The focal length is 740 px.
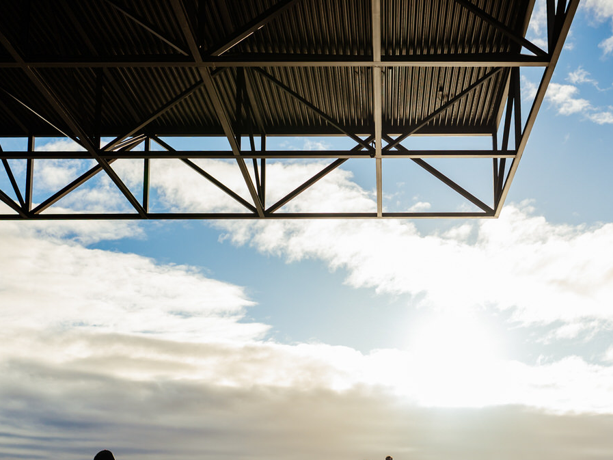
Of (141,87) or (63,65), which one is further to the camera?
(141,87)

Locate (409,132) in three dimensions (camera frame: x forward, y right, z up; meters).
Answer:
(13.05, 1.83, 1.72)

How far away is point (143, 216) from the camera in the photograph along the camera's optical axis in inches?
589

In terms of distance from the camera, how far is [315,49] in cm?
1301

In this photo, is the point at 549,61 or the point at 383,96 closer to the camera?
the point at 549,61

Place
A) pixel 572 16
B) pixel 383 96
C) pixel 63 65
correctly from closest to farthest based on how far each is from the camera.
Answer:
pixel 572 16
pixel 63 65
pixel 383 96

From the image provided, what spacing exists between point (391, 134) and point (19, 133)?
25.8 ft

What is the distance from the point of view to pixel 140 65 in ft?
35.3

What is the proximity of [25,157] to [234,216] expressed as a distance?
4483 mm

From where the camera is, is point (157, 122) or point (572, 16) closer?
point (572, 16)

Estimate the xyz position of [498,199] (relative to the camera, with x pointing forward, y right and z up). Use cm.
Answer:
(1392, 369, 59)

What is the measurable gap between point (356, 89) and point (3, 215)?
7.34 metres

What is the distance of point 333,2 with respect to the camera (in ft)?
39.2

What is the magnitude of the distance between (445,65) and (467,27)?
218cm

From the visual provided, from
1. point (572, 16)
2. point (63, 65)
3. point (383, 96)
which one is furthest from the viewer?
point (383, 96)

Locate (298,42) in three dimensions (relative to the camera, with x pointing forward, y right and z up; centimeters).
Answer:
(1286, -11, 322)

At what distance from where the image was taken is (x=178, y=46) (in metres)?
10.3

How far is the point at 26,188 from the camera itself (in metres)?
15.1

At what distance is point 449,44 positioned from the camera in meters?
12.6

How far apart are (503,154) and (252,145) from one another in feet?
15.8

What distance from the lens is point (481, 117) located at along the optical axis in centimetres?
1471

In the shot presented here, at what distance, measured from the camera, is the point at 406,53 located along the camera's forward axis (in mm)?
12958

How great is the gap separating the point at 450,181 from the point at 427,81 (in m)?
1.89
